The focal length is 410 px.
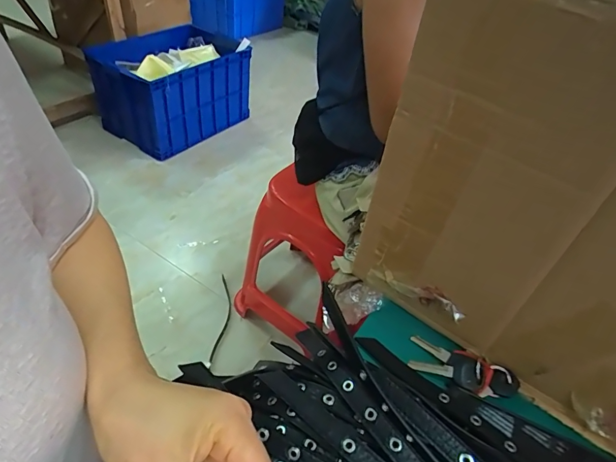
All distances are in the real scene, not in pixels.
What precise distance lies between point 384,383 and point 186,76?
1.50 meters

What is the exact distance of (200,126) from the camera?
170.3 cm

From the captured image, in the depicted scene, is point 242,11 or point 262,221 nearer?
point 262,221

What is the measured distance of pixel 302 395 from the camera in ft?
1.18

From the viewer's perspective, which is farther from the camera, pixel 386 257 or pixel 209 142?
pixel 209 142

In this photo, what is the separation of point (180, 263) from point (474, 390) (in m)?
1.13

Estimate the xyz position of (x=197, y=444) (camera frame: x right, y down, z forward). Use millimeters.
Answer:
(-59, 115, 215)

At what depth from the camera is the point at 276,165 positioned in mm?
1771

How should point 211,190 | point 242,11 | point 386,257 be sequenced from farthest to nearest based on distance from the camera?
point 242,11 > point 211,190 > point 386,257

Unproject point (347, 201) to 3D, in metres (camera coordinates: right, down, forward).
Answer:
(0.075, -0.055, 0.768)

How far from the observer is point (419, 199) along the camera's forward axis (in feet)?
1.23

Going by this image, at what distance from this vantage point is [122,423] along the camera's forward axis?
0.717ft

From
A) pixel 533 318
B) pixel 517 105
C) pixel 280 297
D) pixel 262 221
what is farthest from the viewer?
pixel 280 297

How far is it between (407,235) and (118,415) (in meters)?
0.29

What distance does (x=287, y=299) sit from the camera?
1.34 meters

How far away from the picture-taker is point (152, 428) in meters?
0.22

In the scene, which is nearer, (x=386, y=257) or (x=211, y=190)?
(x=386, y=257)

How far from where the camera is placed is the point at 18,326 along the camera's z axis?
0.658 feet

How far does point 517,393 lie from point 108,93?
1.72 metres

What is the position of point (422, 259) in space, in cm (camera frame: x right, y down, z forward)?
(11.4, 2.8, 41.0)

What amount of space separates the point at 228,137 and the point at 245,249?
0.74 meters

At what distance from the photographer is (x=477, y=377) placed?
385mm

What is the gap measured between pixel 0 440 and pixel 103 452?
0.05m
